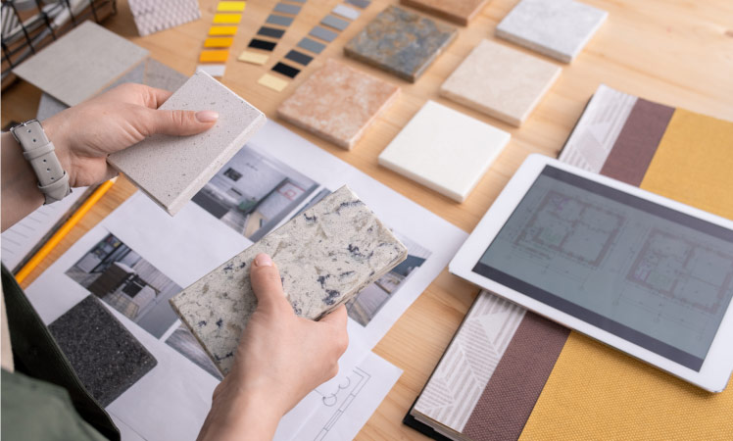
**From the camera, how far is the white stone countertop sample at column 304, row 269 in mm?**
569 mm.

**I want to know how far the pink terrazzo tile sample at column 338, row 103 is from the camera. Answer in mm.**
756 mm.

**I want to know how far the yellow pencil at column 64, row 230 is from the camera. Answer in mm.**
701 mm.

